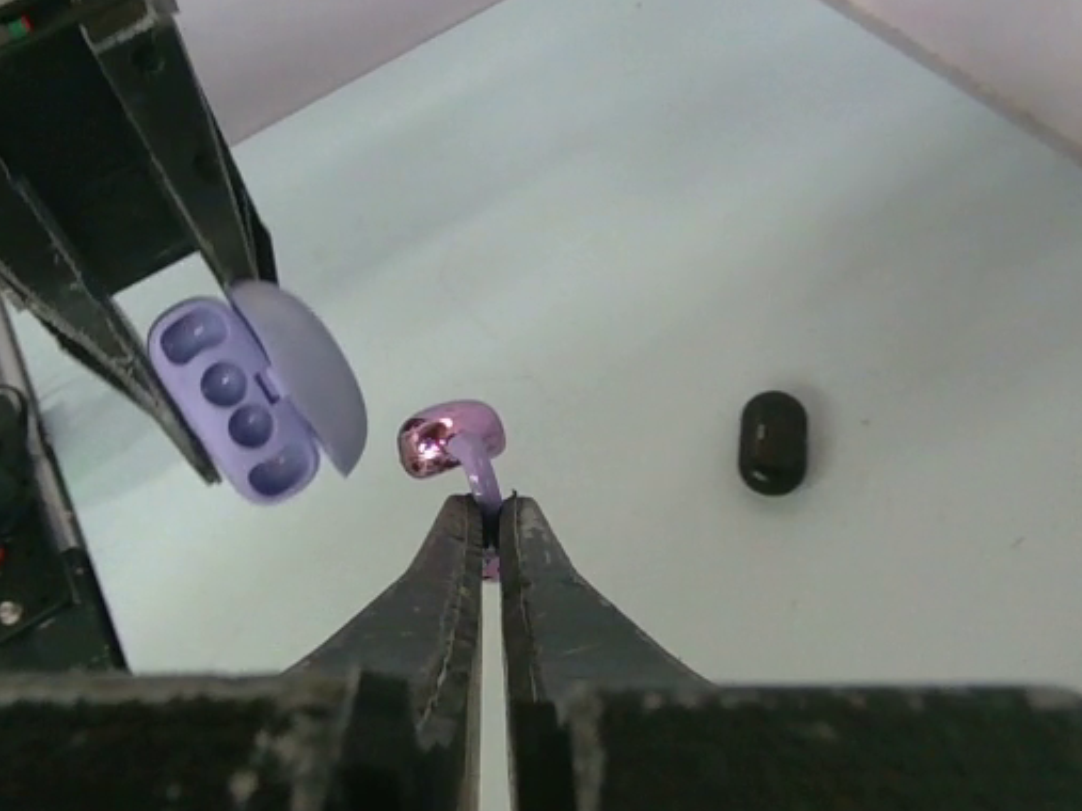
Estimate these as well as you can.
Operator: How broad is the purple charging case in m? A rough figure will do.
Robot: Maybe 0.05 metres.
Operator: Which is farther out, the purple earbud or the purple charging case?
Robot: The purple charging case, by depth.
